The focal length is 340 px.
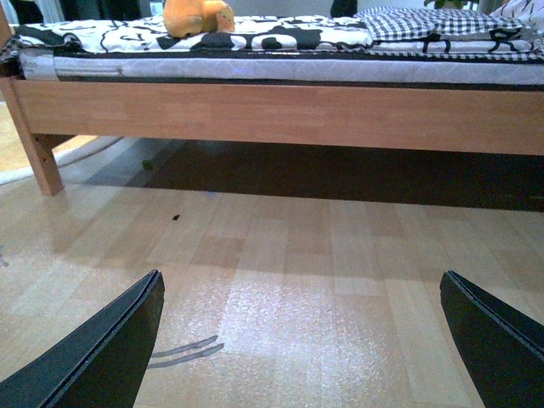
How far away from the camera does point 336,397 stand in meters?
0.597

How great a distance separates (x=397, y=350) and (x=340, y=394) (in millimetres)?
161

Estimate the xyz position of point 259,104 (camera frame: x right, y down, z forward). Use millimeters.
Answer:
(-35, -293, 956)

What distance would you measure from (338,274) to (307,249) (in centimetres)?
12.4

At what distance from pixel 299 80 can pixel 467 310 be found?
940 millimetres

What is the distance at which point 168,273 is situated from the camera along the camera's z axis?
2.930 ft

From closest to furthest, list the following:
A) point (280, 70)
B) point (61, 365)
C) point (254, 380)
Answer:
point (61, 365) → point (254, 380) → point (280, 70)

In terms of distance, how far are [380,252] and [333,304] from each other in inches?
9.59

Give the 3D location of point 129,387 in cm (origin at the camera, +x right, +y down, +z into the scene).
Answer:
(-3.5, 4.4, 8.2)

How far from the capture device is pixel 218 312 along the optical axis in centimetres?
78.4

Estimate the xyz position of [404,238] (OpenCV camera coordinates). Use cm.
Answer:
(39.2, 9.1, 100.4)

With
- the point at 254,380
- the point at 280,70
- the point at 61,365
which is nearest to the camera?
the point at 61,365

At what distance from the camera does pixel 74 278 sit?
34.46 inches

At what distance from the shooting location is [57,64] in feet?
3.298

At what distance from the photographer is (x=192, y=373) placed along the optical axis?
0.638 m

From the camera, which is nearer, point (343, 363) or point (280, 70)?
point (343, 363)

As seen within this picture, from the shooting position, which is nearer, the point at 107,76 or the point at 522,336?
the point at 522,336

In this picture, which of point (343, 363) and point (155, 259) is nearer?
point (343, 363)

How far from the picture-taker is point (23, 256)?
37.58 inches

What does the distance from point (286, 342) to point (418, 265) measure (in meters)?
0.433

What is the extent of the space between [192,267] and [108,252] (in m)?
0.259

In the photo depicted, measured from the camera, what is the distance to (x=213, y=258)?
94.3cm

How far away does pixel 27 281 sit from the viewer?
0.864m
